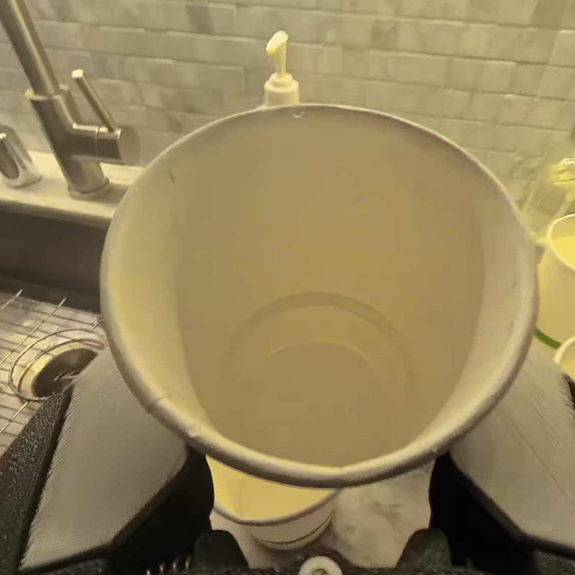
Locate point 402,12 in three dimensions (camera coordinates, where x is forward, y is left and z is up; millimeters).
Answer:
(391, -110, 252)

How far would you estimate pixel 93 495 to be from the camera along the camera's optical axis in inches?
2.61

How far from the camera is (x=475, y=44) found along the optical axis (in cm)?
38.5

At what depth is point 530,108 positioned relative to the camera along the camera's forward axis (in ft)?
1.311

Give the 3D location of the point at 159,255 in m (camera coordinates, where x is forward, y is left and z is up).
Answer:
(0.094, 0.028, 0.006)

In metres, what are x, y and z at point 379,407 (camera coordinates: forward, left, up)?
(0.135, -0.033, -0.042)

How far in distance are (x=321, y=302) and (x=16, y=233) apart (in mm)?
612

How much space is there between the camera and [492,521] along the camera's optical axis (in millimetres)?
58

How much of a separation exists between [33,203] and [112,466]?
22.83 inches

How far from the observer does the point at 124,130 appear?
0.500 meters

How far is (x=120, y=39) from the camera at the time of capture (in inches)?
19.88

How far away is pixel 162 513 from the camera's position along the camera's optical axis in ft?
0.209

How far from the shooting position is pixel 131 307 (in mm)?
78

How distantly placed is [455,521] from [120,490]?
5.8 cm

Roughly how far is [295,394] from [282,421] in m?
0.010

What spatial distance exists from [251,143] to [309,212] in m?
0.025

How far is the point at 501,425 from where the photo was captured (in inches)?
2.87
